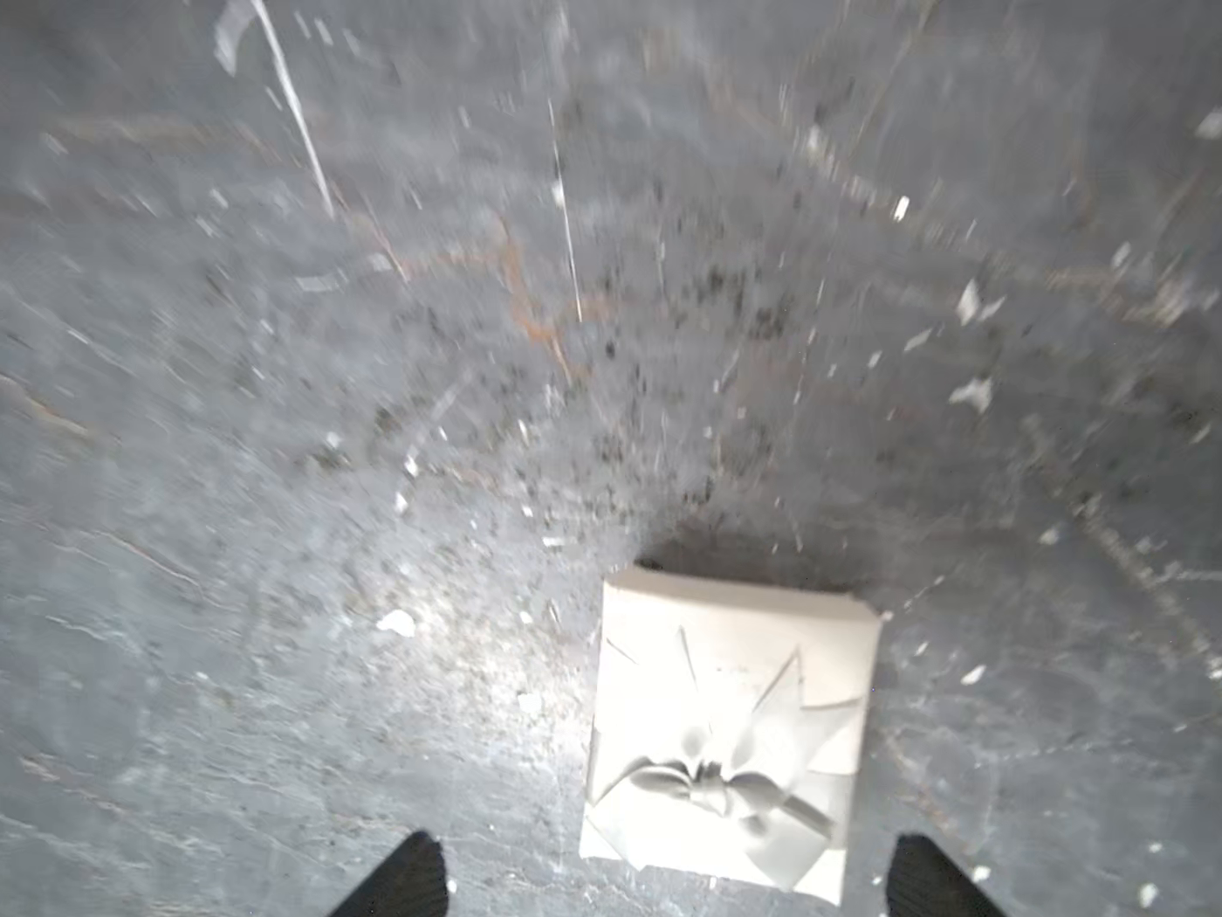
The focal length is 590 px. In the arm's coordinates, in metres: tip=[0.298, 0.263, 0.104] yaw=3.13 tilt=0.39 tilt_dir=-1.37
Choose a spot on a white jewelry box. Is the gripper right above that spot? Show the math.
White jewelry box: pixel (732, 727)
Where the gripper would land: (718, 722)
Error right in the picture: about 0.004 m
Error up in the picture: about -0.001 m
Picture right, in the arm's axes = (cos(yaw), sin(yaw)) = (cos(3.13), sin(3.13)) = (-1.000, 0.012)
Picture up, in the arm's axes = (-sin(yaw), cos(yaw)) = (-0.012, -1.000)
Move = error right * picture right + error up * picture up = 0.004 * (-1.000, 0.012) + (-0.001) * (-0.012, -1.000) = (-0.004, 0.001) m
Target = tip + move = (0.298, 0.263) + (-0.004, 0.001) = (0.294, 0.264) m
Distance to move = sqrt((-0.004)^2 + 0.001^2) = 0.004 m
Lined up (within 0.02 m)? 0.004 < 0.02, so yes
